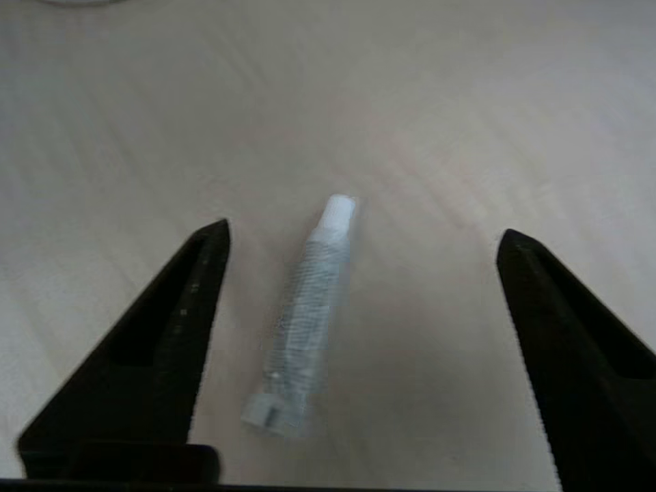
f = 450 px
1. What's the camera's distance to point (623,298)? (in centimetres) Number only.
15.3
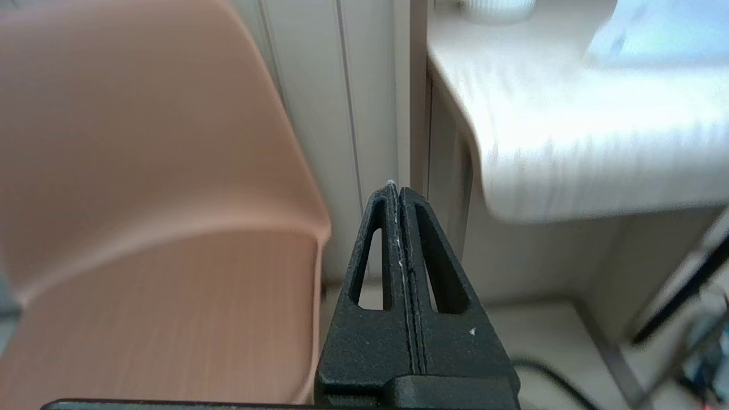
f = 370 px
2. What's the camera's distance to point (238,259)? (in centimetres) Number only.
63.5
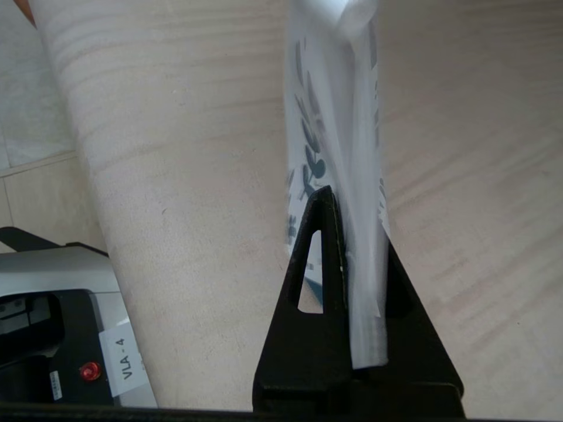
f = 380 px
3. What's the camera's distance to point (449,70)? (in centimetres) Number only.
23.1
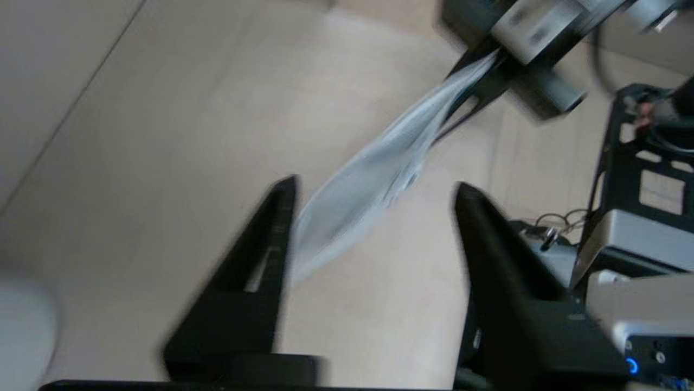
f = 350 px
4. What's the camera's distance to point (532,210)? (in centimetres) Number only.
109.2
